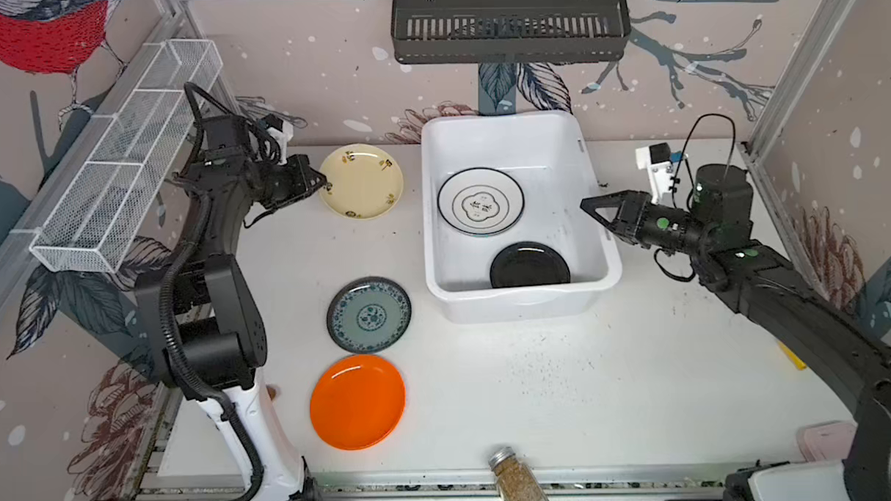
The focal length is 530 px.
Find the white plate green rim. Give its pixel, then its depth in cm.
(475, 202), 111.8 cm
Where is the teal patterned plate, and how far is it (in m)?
(369, 313), 0.970 m
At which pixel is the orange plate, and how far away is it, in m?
(359, 399), 0.868 m
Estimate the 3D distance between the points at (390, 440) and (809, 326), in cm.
60.9
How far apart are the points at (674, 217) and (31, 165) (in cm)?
85.3
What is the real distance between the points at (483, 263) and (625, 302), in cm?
27.1
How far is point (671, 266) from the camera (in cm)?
72.8
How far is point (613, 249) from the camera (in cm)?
88.5
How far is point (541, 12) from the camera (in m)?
0.97
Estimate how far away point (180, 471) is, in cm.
81.5
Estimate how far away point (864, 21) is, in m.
0.98
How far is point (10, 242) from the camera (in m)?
0.63
